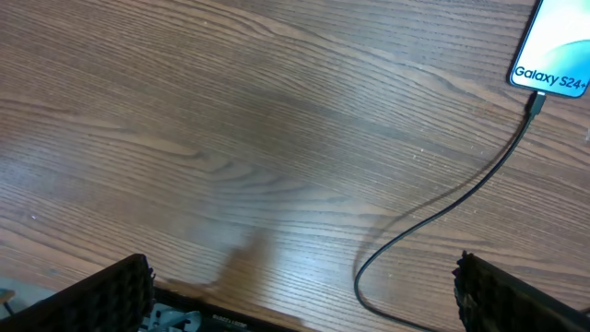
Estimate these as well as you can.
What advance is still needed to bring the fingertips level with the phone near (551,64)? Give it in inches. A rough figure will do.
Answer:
9
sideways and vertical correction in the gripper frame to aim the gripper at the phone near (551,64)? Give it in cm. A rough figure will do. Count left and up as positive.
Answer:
-26, 3
